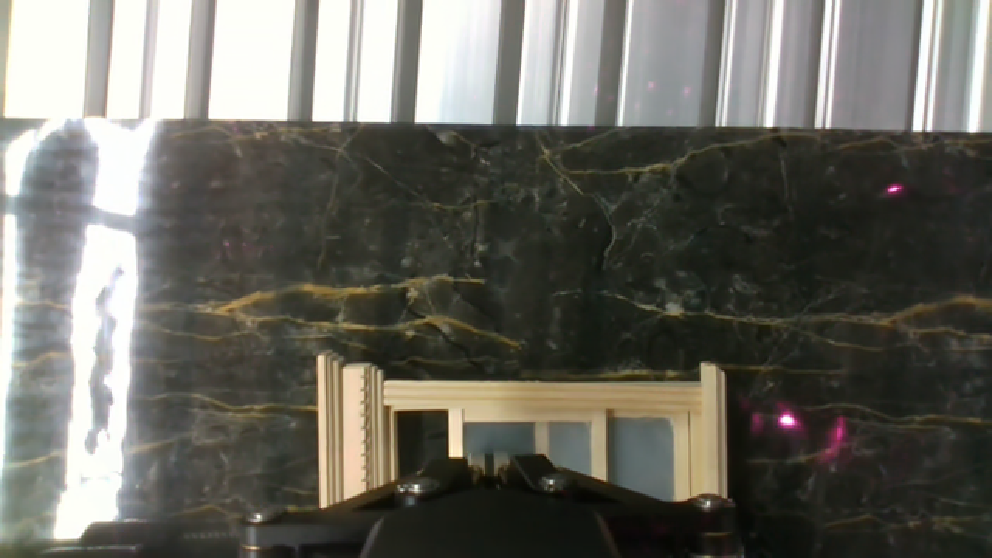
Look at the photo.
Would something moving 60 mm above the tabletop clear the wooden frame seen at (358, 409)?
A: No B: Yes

B: Yes

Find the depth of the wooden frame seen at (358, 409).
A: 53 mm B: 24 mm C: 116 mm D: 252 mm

D: 252 mm

